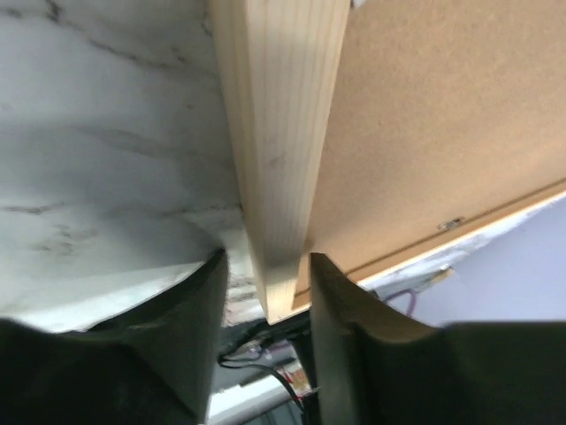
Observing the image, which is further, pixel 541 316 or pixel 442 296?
pixel 442 296

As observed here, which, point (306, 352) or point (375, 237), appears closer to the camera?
point (375, 237)

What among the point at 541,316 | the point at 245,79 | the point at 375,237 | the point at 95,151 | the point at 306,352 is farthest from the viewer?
the point at 541,316

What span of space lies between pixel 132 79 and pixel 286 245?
2.78 inches

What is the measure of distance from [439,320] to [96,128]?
2.097 feet

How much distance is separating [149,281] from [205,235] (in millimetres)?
36

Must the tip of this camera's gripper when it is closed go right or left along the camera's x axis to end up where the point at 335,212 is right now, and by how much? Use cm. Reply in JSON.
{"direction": "right", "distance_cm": 2.6}

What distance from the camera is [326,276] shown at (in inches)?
4.29

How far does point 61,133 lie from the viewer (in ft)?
0.221

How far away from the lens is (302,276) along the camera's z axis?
0.197 m

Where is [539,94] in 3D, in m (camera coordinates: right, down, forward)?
(0.084, -0.040, 0.113)

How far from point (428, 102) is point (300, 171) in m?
0.043

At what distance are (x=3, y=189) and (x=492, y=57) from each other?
0.385 ft

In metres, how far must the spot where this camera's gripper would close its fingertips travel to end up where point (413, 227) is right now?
0.095

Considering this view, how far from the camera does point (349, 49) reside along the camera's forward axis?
6.6 cm

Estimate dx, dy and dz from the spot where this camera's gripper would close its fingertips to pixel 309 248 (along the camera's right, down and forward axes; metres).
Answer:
(0.017, -0.004, 0.009)

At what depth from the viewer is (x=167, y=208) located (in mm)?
104

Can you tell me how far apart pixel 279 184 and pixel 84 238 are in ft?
0.201

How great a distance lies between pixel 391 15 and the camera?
63mm

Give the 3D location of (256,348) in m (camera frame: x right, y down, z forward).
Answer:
(-0.033, 0.146, 0.384)

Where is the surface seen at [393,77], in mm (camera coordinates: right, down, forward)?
(24, -32, 78)

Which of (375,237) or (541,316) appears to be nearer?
(375,237)

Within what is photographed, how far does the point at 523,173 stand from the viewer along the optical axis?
0.196 metres

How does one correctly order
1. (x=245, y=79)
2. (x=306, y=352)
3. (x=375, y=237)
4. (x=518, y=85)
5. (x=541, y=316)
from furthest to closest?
1. (x=541, y=316)
2. (x=306, y=352)
3. (x=375, y=237)
4. (x=518, y=85)
5. (x=245, y=79)

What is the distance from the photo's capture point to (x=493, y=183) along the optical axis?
186 millimetres

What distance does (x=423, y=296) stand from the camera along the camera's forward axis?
61.4 centimetres

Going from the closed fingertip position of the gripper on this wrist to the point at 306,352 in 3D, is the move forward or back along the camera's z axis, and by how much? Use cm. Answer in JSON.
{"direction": "forward", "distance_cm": 22.4}
